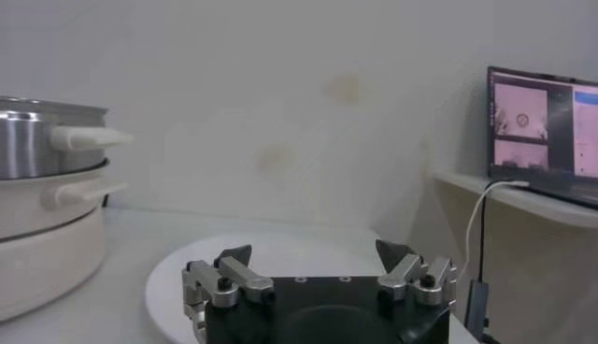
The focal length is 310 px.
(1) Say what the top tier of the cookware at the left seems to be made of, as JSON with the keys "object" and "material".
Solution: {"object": "top tier of the cookware", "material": "metal"}
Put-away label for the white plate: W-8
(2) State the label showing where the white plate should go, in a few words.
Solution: W-8
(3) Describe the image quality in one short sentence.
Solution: The image is soft and slightly hazy, with little fine detail.
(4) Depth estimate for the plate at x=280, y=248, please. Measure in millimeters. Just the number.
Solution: 541
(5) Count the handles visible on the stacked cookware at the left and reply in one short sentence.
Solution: There are two handles visible on the stacked cookware.
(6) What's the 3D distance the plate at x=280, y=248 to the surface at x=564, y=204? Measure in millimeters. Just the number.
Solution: 457
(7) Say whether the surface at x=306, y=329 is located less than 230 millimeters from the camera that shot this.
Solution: Yes.
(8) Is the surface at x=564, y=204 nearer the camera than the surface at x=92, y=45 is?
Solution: Yes.
